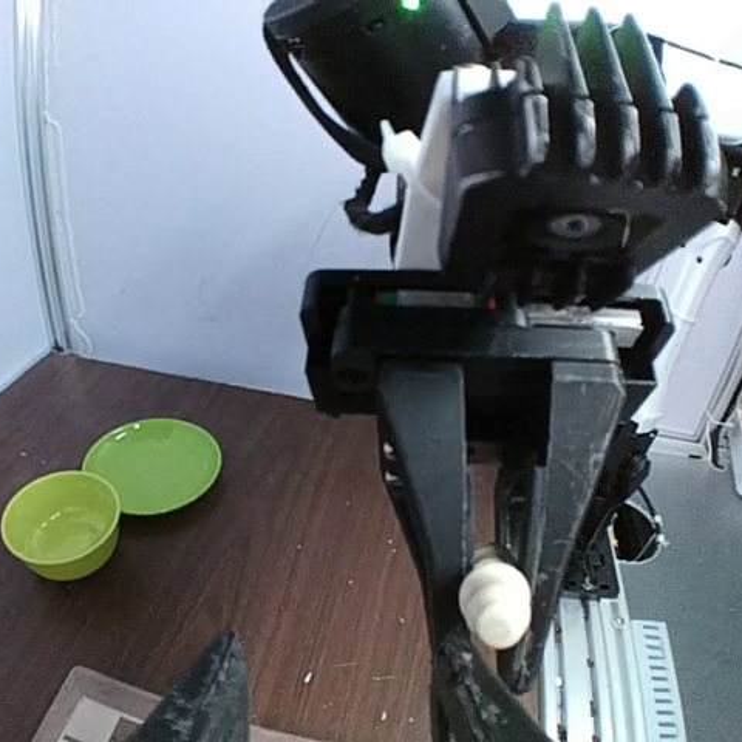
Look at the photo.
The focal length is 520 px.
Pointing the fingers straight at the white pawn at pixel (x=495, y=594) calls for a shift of 1.2 in to the right and 0.4 in up.
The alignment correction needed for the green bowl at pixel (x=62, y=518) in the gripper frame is 10.4 in to the left and 8.2 in down.
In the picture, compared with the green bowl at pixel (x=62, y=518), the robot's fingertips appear lower.
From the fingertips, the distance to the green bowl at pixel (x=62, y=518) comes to 17.4 in.
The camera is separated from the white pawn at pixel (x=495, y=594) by 3.7 in.
